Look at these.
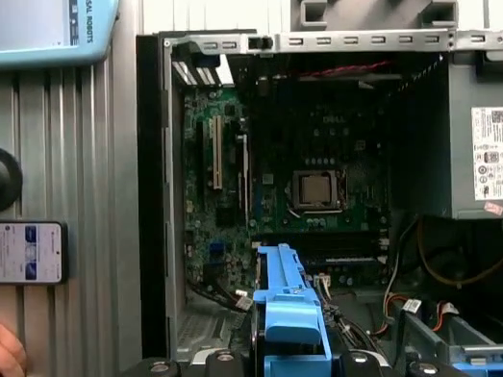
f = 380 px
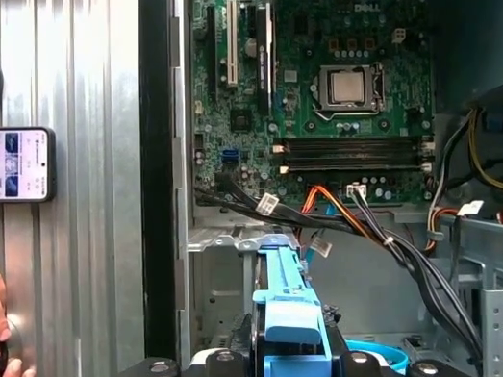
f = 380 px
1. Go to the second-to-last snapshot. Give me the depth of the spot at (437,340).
0.324 metres.
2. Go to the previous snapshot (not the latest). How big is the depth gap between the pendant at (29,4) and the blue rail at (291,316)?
0.330 metres.
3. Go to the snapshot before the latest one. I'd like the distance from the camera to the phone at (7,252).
0.472 metres.
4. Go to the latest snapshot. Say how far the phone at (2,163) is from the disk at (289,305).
0.388 metres.
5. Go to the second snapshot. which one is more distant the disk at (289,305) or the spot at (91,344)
The spot at (91,344).
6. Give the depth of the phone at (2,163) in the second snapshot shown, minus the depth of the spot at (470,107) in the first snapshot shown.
0.089 metres.
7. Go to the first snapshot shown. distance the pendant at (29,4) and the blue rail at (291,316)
0.503 metres.
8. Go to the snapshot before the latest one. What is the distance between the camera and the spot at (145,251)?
0.303 metres.
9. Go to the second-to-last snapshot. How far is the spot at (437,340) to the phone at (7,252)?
0.486 metres.
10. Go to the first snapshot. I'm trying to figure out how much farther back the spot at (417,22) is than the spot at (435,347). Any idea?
0.125 metres.
